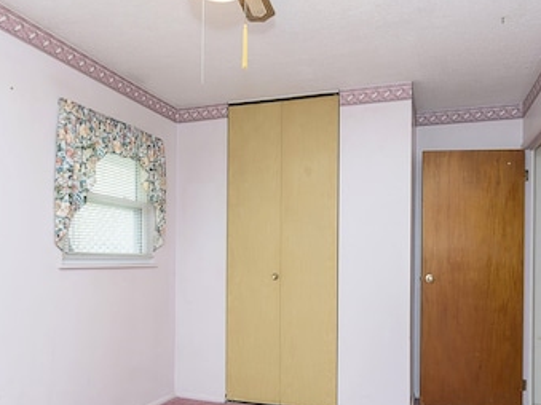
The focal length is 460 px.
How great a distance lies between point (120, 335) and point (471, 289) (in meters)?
2.59

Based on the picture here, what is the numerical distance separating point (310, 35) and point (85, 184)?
156 cm

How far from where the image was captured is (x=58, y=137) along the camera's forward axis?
2.63 metres

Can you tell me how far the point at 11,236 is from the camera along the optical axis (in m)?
2.32

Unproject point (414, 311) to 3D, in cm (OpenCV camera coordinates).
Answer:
(111, 85, 348)

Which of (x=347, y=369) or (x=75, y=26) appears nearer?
(x=75, y=26)

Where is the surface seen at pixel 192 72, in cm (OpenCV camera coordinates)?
(-52, -85, 313)

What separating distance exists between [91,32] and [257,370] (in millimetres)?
2520

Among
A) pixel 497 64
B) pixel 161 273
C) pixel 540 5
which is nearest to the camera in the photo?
pixel 540 5

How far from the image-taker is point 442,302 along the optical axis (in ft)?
11.5

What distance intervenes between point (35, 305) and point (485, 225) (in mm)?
3108

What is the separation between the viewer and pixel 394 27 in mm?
2477

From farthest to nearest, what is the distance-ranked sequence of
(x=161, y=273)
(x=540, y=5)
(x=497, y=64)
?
(x=161, y=273)
(x=497, y=64)
(x=540, y=5)

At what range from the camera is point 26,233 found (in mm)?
2401

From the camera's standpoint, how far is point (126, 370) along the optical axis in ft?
10.1

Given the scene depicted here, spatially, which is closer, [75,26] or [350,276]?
[75,26]

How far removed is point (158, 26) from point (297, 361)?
7.85 ft

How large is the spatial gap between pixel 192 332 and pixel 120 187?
131 centimetres

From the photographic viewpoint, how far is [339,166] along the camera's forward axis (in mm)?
3366

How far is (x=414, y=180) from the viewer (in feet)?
12.1

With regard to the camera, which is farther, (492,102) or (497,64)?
(492,102)

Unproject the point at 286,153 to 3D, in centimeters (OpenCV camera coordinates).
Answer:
(12, -36, 353)

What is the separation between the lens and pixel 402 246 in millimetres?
3157
